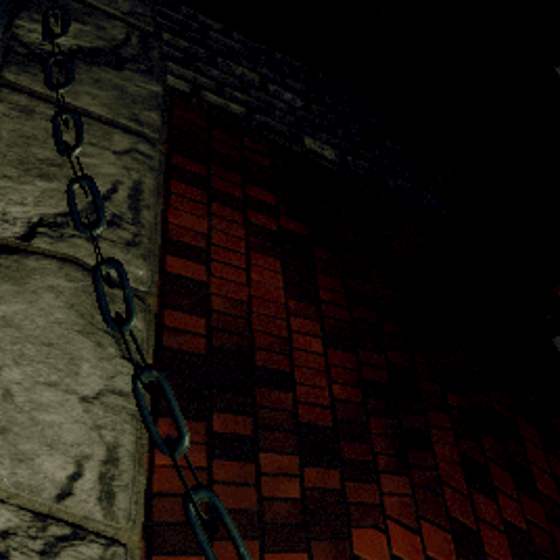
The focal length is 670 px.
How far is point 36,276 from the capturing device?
1.80 meters

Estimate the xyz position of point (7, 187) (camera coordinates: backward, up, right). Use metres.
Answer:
(-1.84, 0.27, -0.80)

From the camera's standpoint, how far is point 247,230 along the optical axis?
2.66m

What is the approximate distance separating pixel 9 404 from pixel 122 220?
736 mm

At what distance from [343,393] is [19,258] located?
1.35 meters

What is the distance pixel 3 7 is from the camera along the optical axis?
6.96 feet

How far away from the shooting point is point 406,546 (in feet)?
8.24

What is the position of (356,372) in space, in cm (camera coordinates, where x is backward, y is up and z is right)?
(-276, -34, 28)

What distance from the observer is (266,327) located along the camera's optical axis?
2469 millimetres

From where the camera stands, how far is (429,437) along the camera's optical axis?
2.94 m

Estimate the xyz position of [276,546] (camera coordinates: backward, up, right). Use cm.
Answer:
(-208, -74, -3)

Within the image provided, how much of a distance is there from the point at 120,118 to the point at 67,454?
4.01ft

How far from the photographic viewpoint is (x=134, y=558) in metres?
1.69

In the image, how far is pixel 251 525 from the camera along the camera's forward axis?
2043 mm

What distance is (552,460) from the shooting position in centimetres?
365

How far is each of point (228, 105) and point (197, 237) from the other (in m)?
0.83
